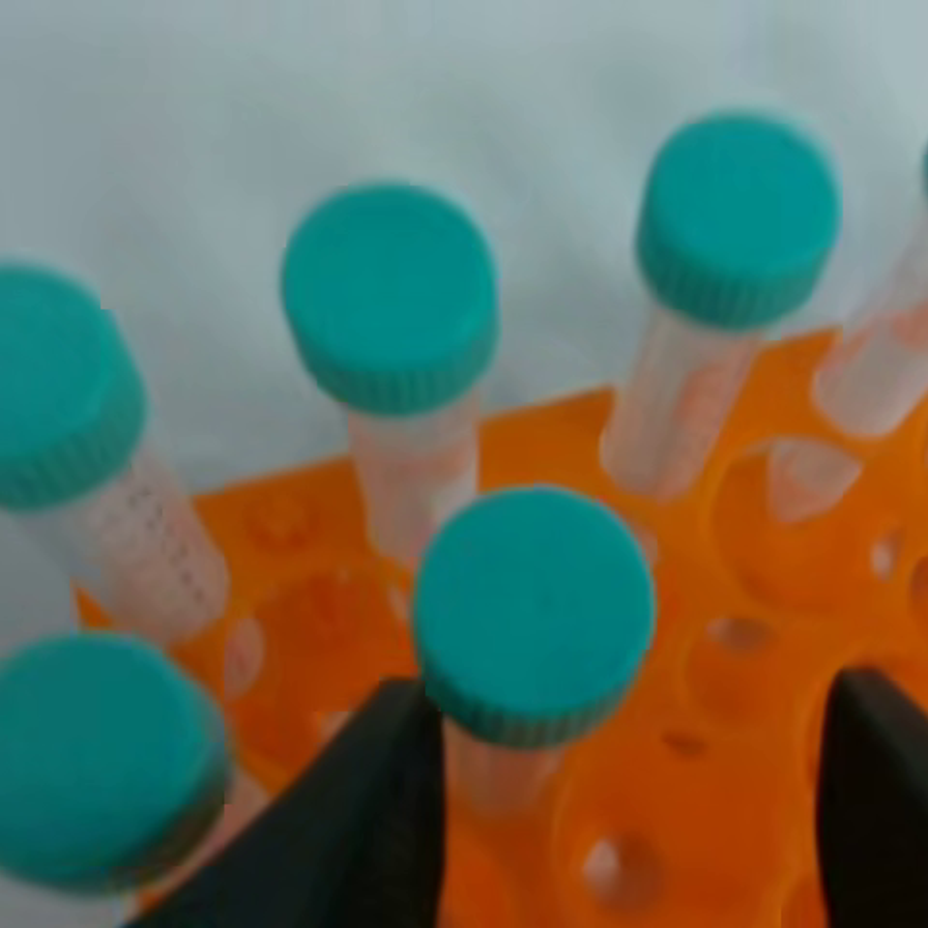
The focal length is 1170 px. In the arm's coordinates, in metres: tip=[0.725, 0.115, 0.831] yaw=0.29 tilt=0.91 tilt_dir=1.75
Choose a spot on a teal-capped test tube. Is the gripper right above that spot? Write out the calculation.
Teal-capped test tube: pixel (530, 608)
Going straight down, the gripper lands at: (555, 896)
Offset right in the picture ≈ -0.014 m
Offset up in the picture ≈ 0.001 m
Picture right, in the arm's axes = (cos(yaw), sin(yaw)) = (cos(0.29), sin(0.29)) = (0.958, 0.286)
Picture up, in the arm's axes = (-sin(yaw), cos(yaw)) = (-0.286, 0.958)
Move = offset right × picture right + offset up × picture up = -0.014 × (0.958, 0.286) + 0.001 × (-0.286, 0.958) = (-0.014, -0.003) m
Goal = tip + move = (0.725, 0.115) + (-0.014, -0.003) = (0.711, 0.112) m
Distance to move = √((-0.014)² + (-0.003)²) = 0.014 m
Lined up (within 0.02 m)? 0.014 < 0.02, so yes
